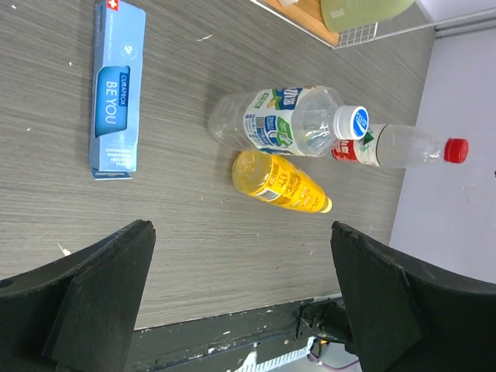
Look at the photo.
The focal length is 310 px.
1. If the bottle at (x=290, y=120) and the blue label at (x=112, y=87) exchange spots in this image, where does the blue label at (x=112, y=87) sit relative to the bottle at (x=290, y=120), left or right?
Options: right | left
right
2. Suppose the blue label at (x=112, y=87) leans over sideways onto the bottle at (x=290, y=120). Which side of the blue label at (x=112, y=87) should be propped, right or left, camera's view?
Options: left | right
right
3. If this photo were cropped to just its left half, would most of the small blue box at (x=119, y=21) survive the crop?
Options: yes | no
yes
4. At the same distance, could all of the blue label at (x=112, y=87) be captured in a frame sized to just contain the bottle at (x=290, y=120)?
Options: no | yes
yes
